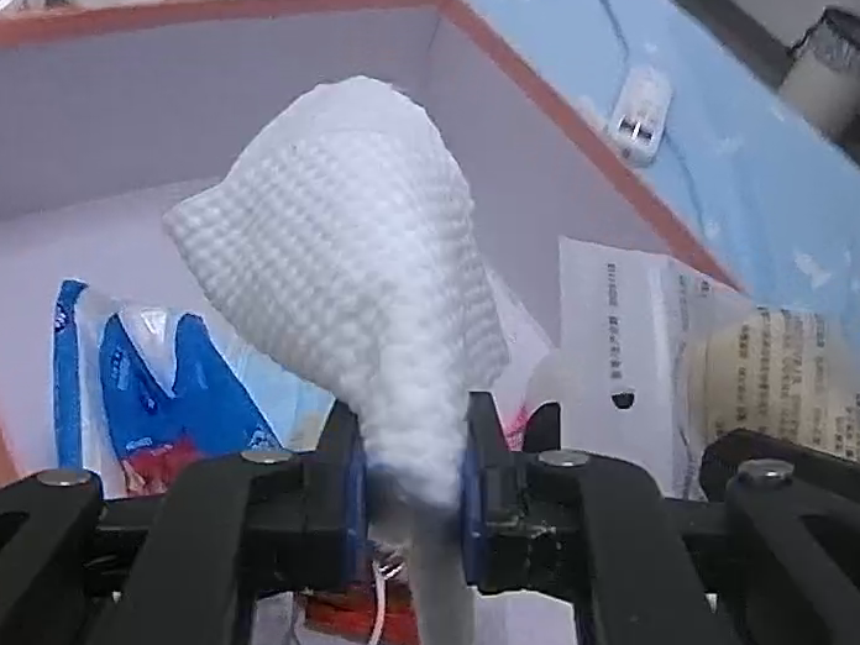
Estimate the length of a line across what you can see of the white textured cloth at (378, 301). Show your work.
Actual size ≈ 4.2 cm
Edges: (298, 373), (472, 219)
Size in pixels = √((472 - 298)² + (373 - 219)²) = 232 px
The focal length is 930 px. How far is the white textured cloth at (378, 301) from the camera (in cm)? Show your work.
Distance = focal length × actual size / size in pixels = 930 × 4.2 / 232 = 16.8 cm
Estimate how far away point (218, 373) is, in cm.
31.6
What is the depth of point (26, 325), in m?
0.39
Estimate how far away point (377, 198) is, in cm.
16.0
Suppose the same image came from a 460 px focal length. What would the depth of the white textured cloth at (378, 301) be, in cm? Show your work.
Distance = focal length × actual size / size in pixels = 460 × 4.2 / 232 = 8.3 cm
